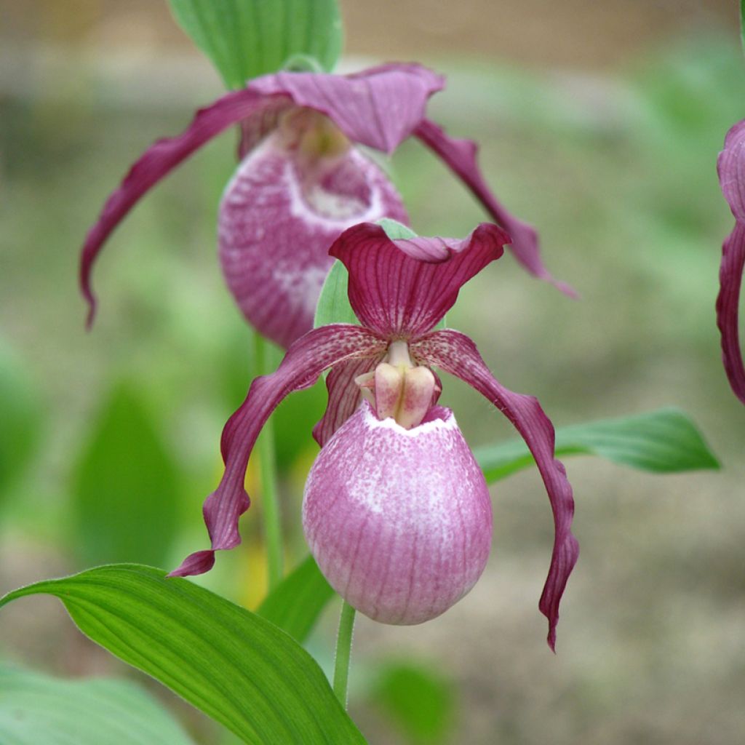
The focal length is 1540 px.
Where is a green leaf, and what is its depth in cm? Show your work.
Pixel: (615, 444)
Edges: (473, 454), (702, 438)
Apparent size = √((702 − 473)² + (454 − 438)²) = 230 px
Physical size ≈ 5.8 cm
Distance = focal length × physical size ÷ apparent size = 1540 × 5.8 ÷ 230 = 38.8 cm
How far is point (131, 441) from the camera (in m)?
0.533
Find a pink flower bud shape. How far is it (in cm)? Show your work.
Pixel: (399, 515)
Edges: (365, 401), (416, 622)
Apparent size = √((416 − 365)² + (622 − 401)²) = 227 px
Physical size ≈ 4.6 cm
Distance = focal length × physical size ÷ apparent size = 1540 × 4.6 ÷ 227 = 31.2 cm
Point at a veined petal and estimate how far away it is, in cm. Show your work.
Pixel: (535, 439)
Edges: (457, 332), (554, 647)
Apparent size = √((554 − 457)² + (647 − 332)²) = 330 px
Physical size ≈ 6.9 cm
Distance = focal length × physical size ÷ apparent size = 1540 × 6.9 ÷ 330 = 32.2 cm
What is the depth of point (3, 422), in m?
0.531
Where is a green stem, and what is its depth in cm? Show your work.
Pixel: (269, 478)
Edges: (260, 335), (273, 588)
Apparent size = √((273 − 260)² + (588 − 335)²) = 253 px
Physical size ≈ 6.9 cm
Distance = focal length × physical size ÷ apparent size = 1540 × 6.9 ÷ 253 = 42.0 cm
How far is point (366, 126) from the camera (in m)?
0.361
